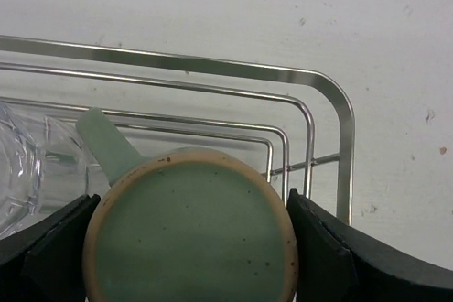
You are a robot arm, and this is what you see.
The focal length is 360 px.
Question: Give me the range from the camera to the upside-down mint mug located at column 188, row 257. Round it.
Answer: approx. 12 cm

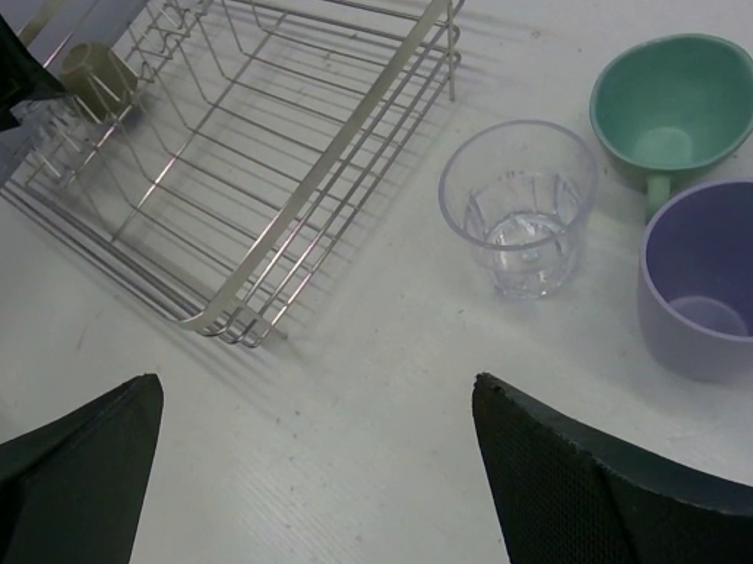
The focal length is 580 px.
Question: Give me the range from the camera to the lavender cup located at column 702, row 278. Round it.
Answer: approx. 32 cm

